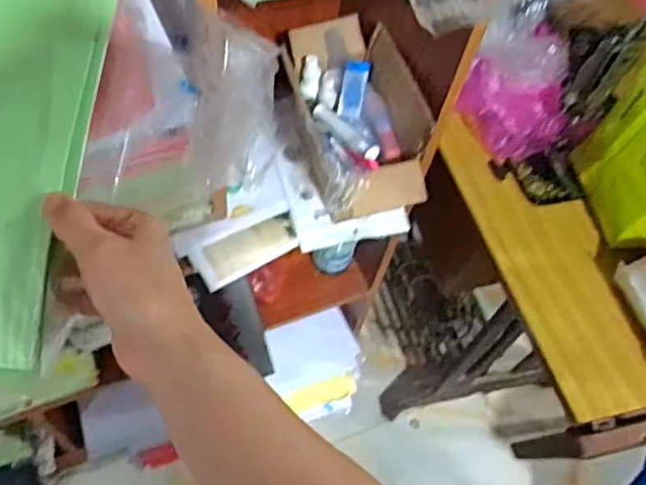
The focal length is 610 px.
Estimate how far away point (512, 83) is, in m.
0.747
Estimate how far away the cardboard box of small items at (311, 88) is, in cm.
76.6
